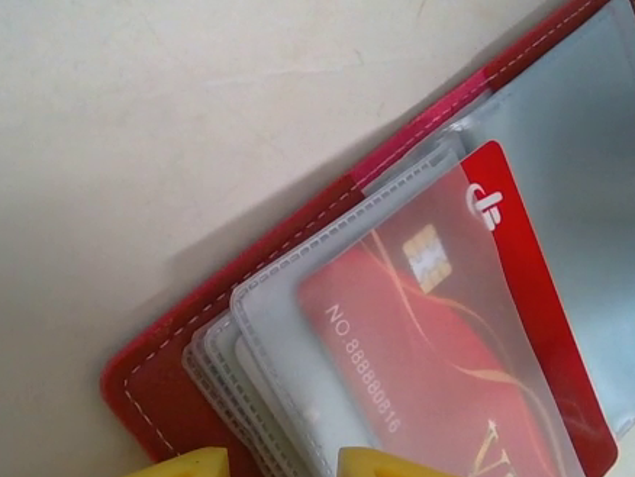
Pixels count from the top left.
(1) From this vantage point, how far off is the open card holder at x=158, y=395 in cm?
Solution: around 8.9 centimeters
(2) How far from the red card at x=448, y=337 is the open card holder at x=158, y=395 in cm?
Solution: around 5.5 centimeters
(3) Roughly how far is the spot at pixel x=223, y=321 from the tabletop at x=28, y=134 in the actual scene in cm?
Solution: around 4.0 centimeters
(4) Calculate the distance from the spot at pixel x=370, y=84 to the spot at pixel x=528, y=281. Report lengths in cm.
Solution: around 5.3 centimeters
